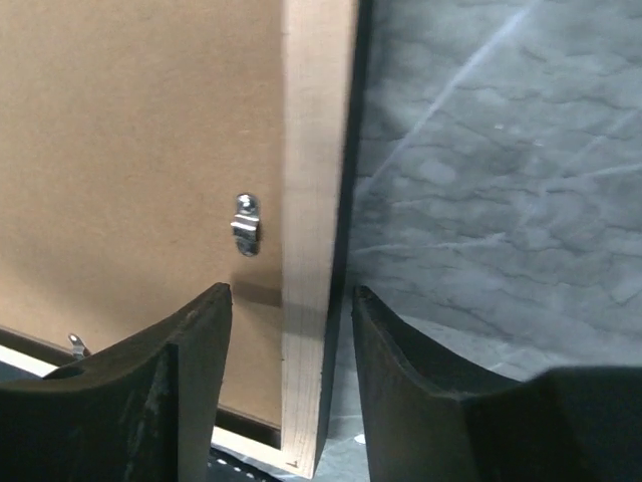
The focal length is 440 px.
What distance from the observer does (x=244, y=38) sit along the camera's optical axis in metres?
0.112

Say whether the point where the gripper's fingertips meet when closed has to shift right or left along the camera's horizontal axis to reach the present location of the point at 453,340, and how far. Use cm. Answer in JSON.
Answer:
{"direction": "right", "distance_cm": 5.6}

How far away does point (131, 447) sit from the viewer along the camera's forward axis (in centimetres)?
6.6

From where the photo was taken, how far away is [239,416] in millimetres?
206

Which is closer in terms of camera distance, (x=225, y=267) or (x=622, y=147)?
(x=622, y=147)

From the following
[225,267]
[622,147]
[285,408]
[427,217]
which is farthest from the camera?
[285,408]

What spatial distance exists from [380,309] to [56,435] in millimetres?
81

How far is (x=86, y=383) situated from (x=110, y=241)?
0.122 meters

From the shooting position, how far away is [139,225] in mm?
162

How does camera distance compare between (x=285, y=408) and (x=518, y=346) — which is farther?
(x=285, y=408)

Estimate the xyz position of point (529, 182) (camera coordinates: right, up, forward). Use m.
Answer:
(0.054, 0.015, 0.114)

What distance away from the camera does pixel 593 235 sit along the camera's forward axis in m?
0.116

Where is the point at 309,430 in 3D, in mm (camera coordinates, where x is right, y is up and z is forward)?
(-5, -80, 183)

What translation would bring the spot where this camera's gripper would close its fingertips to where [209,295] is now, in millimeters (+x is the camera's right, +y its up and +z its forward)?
(-22, 2, -21)

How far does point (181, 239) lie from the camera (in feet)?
0.520

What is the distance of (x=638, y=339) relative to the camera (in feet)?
0.421

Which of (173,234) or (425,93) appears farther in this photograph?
(173,234)

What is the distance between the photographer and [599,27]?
3.65 inches

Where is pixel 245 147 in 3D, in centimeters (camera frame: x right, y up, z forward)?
(-2.3, 2.8, 13.0)

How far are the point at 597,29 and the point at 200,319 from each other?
0.110 meters

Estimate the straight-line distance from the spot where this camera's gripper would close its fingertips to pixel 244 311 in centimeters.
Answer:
2.8

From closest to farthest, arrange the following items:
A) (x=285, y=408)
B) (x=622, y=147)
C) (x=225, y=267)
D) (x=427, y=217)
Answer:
1. (x=622, y=147)
2. (x=427, y=217)
3. (x=225, y=267)
4. (x=285, y=408)

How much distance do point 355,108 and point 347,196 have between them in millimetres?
26

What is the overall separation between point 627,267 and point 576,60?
57mm

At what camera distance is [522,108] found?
0.347ft

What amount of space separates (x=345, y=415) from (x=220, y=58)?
15.2cm

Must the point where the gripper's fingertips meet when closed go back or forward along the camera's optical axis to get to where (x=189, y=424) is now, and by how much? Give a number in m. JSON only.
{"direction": "back", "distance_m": 0.053}
